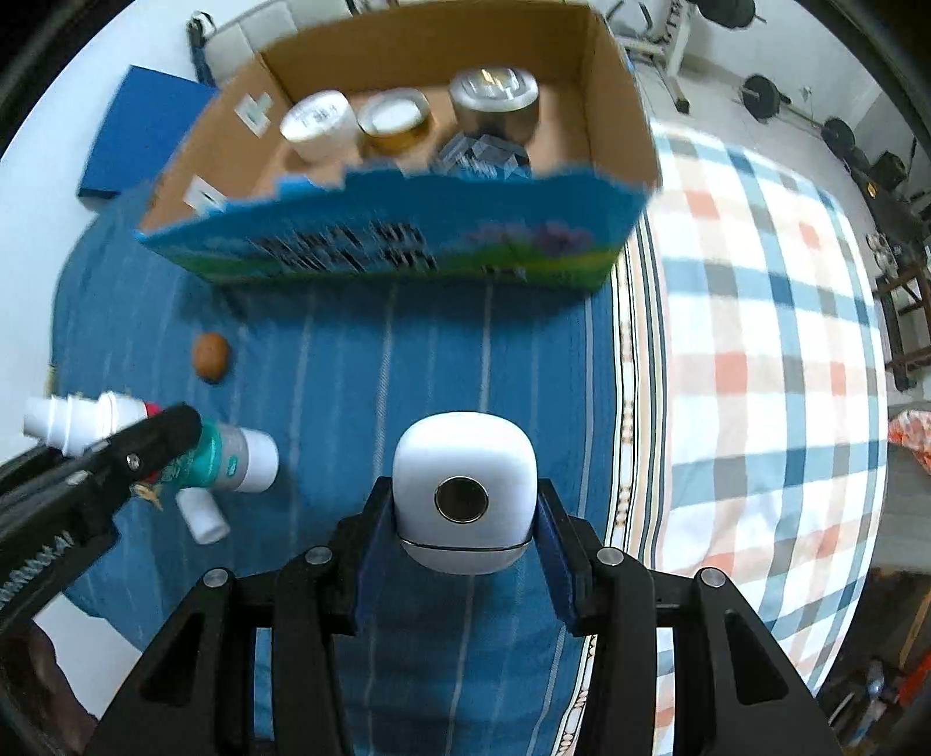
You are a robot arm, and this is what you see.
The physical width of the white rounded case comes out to four centimetres.
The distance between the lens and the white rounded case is ten centimetres.
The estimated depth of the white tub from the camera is twenty-two centimetres.
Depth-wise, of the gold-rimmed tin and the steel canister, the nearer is the steel canister.
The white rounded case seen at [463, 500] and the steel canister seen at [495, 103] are twenty-five centimetres apart.
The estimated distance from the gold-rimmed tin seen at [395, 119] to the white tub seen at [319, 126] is seven centimetres.
